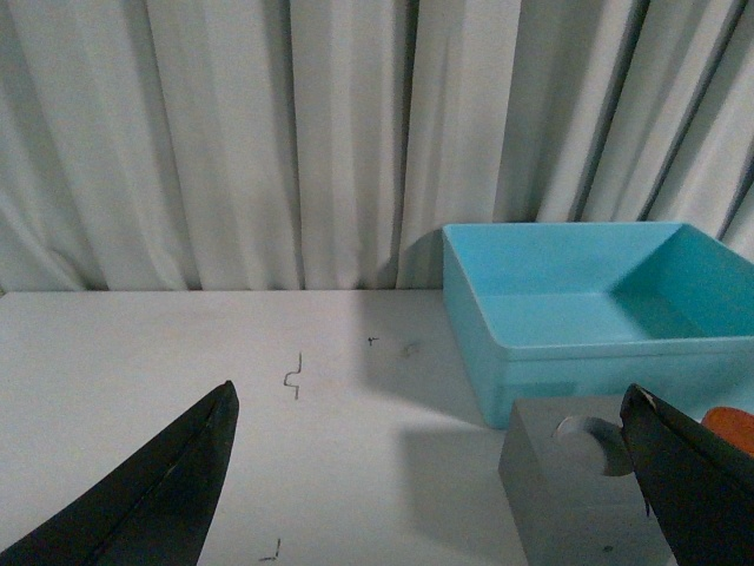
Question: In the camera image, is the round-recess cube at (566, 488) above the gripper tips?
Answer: No.

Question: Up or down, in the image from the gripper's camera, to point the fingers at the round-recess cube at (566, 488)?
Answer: Down.

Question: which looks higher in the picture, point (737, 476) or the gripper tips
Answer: The gripper tips.

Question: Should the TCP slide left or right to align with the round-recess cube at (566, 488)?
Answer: Right.

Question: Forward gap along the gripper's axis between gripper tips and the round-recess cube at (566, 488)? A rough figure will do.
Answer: 104 mm.

